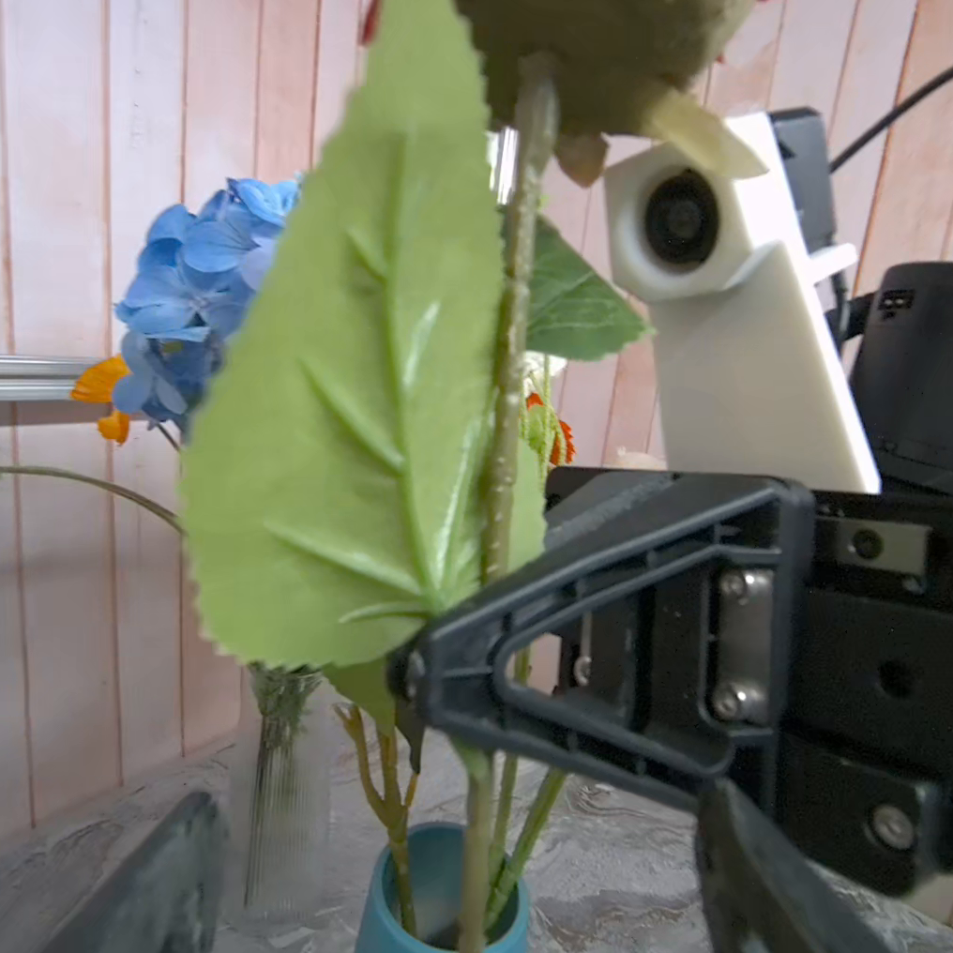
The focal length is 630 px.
**Would the centre of the photo get closer to the blue hydrangea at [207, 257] if the blue hydrangea were nudged slightly rightward?
1. yes
2. no**
1.

**Suppose the blue hydrangea moved straight down the image without any sideways drift. Would it end up in the right half of the frame?
1. yes
2. no**
2.

